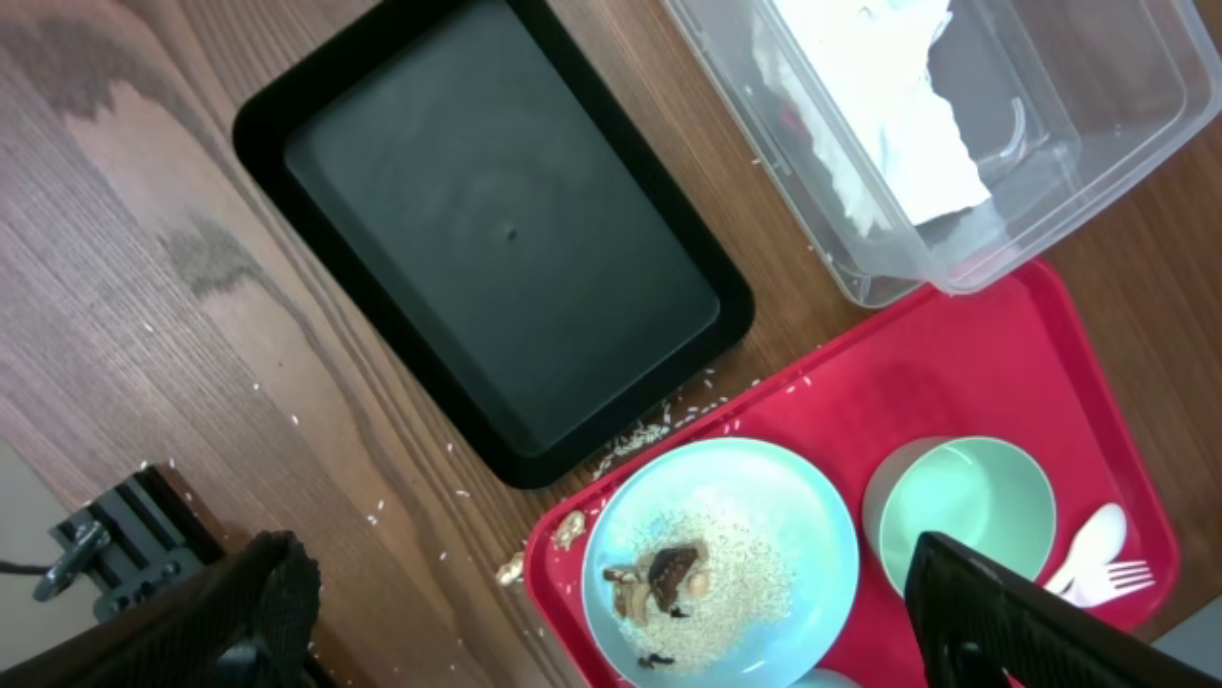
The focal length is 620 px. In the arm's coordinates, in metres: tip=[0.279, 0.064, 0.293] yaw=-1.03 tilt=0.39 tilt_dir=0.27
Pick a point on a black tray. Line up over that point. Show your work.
Black tray: at (495, 228)
Spot straight below the gripper: (559, 358)
Gap right in the picture ≈ -0.041 m
Gap up in the picture ≈ 0.084 m
Picture right, in the arm's axes = (cos(yaw), sin(yaw)) = (cos(-1.03), sin(-1.03)) = (0.515, -0.857)
Picture up, in the arm's axes = (-sin(yaw), cos(yaw)) = (0.857, 0.515)
Move = gap right * picture right + gap up * picture up = -0.041 * (0.515, -0.857) + 0.084 * (0.857, 0.515) = (0.051, 0.078) m
Target = tip + move = (0.279, 0.064) + (0.051, 0.078) = (0.330, 0.142) m
Distance to move = sqrt(0.051^2 + 0.078^2) = 0.093 m
Lined up to begin with (within 0.02 m)? 0.093 >= 0.02, so no
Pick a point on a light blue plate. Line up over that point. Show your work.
Light blue plate: at (812, 501)
Spot straight below the gripper: (559, 358)
Gap right in the picture ≈ 0.171 m
Gap up in the picture ≈ -0.097 m
Picture right, in the arm's axes = (cos(yaw), sin(yaw)) = (cos(-1.03), sin(-1.03)) = (0.515, -0.857)
Picture up, in the arm's axes = (-sin(yaw), cos(yaw)) = (0.857, 0.515)
Move = gap right * picture right + gap up * picture up = 0.171 * (0.515, -0.857) + (-0.097) * (0.857, 0.515) = (0.005, -0.197) m
Target = tip + move = (0.279, 0.064) + (0.005, -0.197) = (0.284, -0.133) m
Distance to move = sqrt(0.005^2 + (-0.197)^2) = 0.197 m
Lined up to begin with (within 0.02 m)? 0.197 >= 0.02, so no
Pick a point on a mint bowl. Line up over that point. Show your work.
Mint bowl: at (965, 516)
Spot straight below the gripper: (559, 358)
Gap right in the picture ≈ 0.287 m
Gap up in the picture ≈ -0.114 m
Picture right, in the arm's axes = (cos(yaw), sin(yaw)) = (cos(-1.03), sin(-1.03)) = (0.515, -0.857)
Picture up, in the arm's axes = (-sin(yaw), cos(yaw)) = (0.857, 0.515)
Move = gap right * picture right + gap up * picture up = 0.287 * (0.515, -0.857) + (-0.114) * (0.857, 0.515) = (0.050, -0.305) m
Target = tip + move = (0.279, 0.064) + (0.050, -0.305) = (0.329, -0.241) m
Distance to move = sqrt(0.050^2 + (-0.305)^2) = 0.309 m
Lined up to begin with (within 0.02 m)? 0.309 >= 0.02, so no
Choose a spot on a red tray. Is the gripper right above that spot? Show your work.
Red tray: at (879, 383)
Spot straight below the gripper: (559, 358)
Gap right in the picture ≈ 0.220 m
Gap up in the picture ≈ -0.018 m
Picture right, in the arm's axes = (cos(yaw), sin(yaw)) = (cos(-1.03), sin(-1.03)) = (0.515, -0.857)
Picture up, in the arm's axes = (-sin(yaw), cos(yaw)) = (0.857, 0.515)
Move = gap right * picture right + gap up * picture up = 0.220 * (0.515, -0.857) + (-0.018) * (0.857, 0.515) = (0.098, -0.198) m
Target = tip + move = (0.279, 0.064) + (0.098, -0.198) = (0.377, -0.134) m
Distance to move = sqrt(0.098^2 + (-0.198)^2) = 0.221 m
Lined up (within 0.02 m)? 0.221 >= 0.02, so no
